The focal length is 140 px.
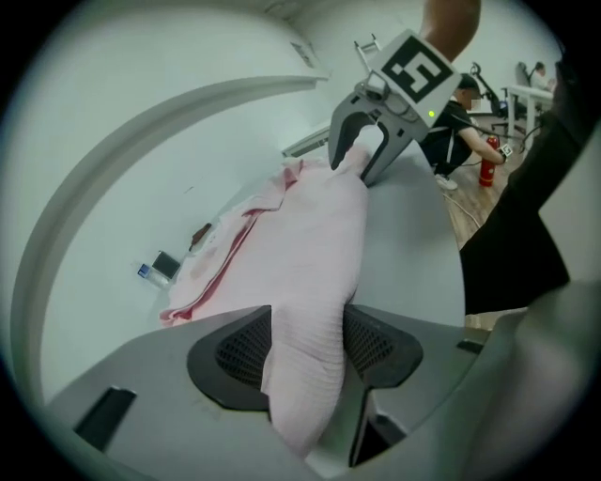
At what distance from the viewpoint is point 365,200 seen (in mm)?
174

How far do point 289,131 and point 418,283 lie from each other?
66.94 inches

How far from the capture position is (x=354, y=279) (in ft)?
0.386

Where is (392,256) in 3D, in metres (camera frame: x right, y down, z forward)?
(0.082, 0.015, 0.115)

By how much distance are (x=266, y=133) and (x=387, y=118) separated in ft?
4.301

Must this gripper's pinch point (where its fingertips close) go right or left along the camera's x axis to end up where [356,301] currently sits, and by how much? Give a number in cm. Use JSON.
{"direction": "right", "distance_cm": 3.9}

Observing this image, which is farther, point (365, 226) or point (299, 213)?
point (299, 213)

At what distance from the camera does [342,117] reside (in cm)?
15.2

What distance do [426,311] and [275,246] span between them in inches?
6.13

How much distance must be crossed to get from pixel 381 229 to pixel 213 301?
0.707 ft

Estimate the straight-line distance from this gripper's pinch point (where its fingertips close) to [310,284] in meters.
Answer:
0.016

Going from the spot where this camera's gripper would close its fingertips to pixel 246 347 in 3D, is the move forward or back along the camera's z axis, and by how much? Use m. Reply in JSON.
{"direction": "back", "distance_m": 0.050}

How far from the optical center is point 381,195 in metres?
0.171

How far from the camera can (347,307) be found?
0.287ft

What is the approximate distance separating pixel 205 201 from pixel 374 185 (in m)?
0.919

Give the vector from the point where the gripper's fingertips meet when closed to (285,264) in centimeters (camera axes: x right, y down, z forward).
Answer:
(-2.5, -2.8, 2.8)

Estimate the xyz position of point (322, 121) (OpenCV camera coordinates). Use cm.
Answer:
(30.8, -182.4, 181.3)

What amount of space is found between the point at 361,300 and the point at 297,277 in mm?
61

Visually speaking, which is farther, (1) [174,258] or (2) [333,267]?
(1) [174,258]

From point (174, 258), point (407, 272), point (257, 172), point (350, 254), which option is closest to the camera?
point (407, 272)

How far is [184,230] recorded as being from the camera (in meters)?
0.671

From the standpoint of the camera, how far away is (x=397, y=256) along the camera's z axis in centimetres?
11.2

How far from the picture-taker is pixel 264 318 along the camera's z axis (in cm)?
7.8

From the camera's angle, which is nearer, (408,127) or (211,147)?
(408,127)

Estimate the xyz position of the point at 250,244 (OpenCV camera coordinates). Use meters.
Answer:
(-0.073, 0.008, 0.189)

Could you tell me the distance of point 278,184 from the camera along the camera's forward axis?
255 millimetres

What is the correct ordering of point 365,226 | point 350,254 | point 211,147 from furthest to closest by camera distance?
point 211,147, point 365,226, point 350,254
